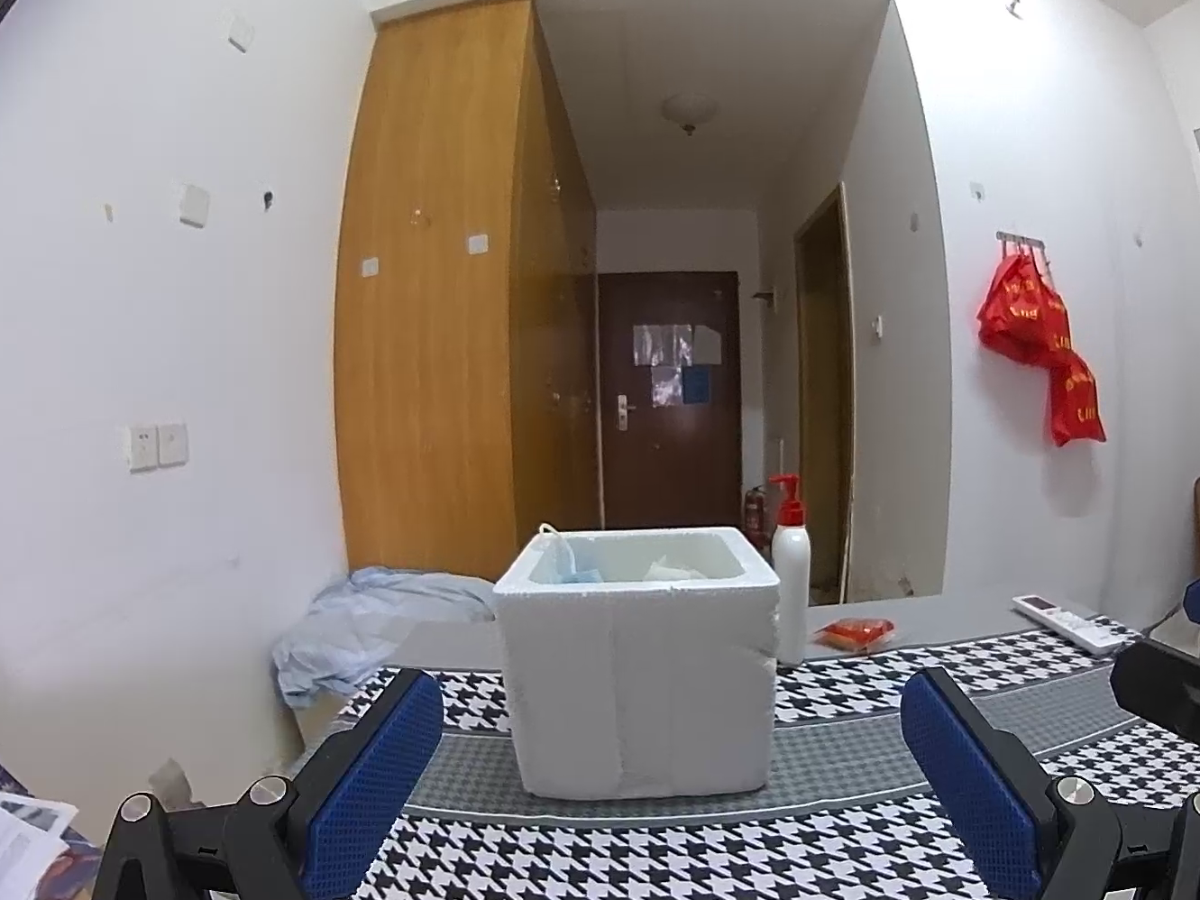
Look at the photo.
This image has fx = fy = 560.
Since the white foam box at pixel (638,690) won't move, the light blue cloth at pixel (362,616) must go to the right in the image to meet it.
to get centred horizontally in the frame, the black-and-white houndstooth cloth at pixel (824,690) needs to go left.
toward the white foam box at pixel (638,690), the camera-relative depth direction for the black-and-white houndstooth cloth at pixel (824,690): closer
toward the light blue cloth at pixel (362,616), the camera-relative depth direction for the black-and-white houndstooth cloth at pixel (824,690): farther
